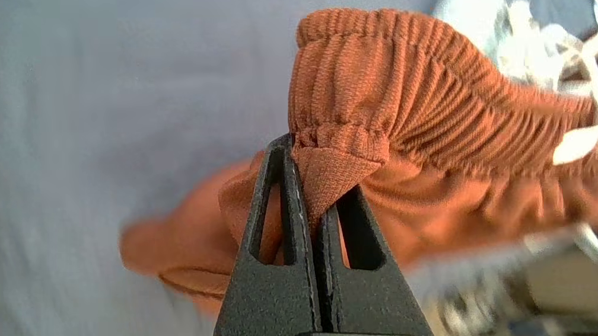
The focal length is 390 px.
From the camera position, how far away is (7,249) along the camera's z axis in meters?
0.347

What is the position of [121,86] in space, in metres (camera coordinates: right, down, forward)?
(-0.197, -0.090, 0.413)

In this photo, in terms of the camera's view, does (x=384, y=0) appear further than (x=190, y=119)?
Yes

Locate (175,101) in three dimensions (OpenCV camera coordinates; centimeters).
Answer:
(-14.6, -7.9, 44.8)

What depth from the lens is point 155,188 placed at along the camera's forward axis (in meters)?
0.409

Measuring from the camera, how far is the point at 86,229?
0.371 meters

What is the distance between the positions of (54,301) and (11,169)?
135 millimetres

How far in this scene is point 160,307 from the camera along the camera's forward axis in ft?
1.275

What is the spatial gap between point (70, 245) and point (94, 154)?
92mm

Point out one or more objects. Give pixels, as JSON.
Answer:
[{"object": "waistband", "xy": [351, 89]}]

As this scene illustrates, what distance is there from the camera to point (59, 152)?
0.368 metres

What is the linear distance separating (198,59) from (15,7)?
0.647 ft

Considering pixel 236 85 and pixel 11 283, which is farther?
pixel 236 85

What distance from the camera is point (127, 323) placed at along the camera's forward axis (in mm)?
375

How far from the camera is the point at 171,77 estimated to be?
451 mm

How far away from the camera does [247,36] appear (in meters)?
0.530

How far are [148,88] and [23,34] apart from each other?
132mm
